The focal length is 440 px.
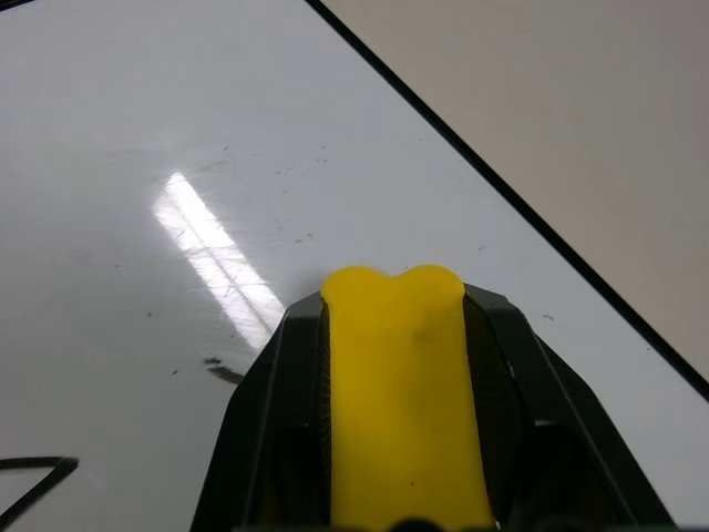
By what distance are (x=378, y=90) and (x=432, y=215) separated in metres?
0.05

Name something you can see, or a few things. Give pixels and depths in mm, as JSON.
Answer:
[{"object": "eraser", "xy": [404, 388], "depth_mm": 80}]

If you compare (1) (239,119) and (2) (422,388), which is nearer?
(2) (422,388)

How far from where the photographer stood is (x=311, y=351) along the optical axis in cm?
7.1

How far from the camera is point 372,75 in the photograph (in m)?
0.15

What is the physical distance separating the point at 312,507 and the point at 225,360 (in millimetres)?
54

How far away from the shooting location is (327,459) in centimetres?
6.6

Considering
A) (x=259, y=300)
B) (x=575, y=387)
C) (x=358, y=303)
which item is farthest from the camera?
(x=259, y=300)

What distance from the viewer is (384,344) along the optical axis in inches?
3.35

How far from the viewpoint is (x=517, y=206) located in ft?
0.43

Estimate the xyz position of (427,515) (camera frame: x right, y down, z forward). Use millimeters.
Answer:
(12, 39, 68)

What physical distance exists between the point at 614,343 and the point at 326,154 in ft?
0.32

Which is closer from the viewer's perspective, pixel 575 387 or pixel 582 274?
pixel 575 387

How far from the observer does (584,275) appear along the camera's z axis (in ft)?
0.39

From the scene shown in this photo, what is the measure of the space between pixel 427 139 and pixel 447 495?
0.341ft

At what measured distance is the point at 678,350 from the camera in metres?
0.12

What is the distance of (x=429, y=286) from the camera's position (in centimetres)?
9.3

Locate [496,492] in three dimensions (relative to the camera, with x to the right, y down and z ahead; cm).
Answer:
(2.3, 3.5, 6.7)
